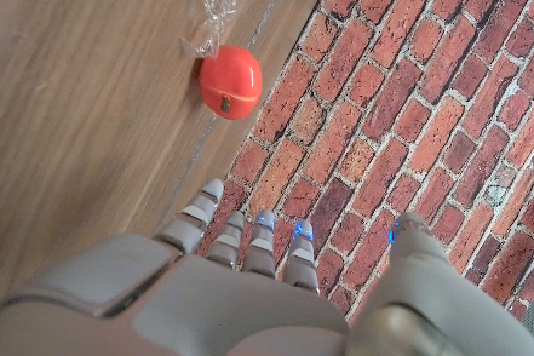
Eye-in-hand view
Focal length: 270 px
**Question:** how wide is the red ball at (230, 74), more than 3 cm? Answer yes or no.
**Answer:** yes

